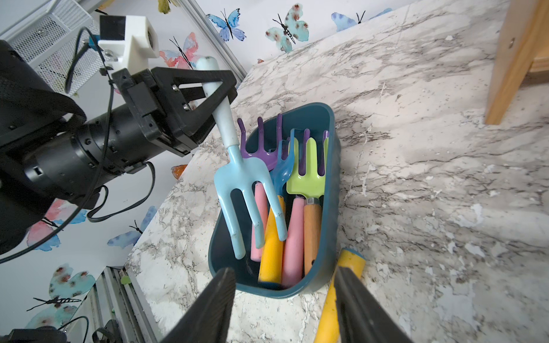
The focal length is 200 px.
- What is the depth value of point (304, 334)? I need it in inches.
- 8.3 inches
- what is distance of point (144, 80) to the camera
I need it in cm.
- 17.2 centimetres
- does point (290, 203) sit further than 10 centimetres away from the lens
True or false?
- true
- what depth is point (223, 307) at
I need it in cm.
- 8.5 centimetres
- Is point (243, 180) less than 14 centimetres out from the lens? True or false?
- false
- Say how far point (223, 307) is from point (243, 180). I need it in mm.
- 150 millimetres
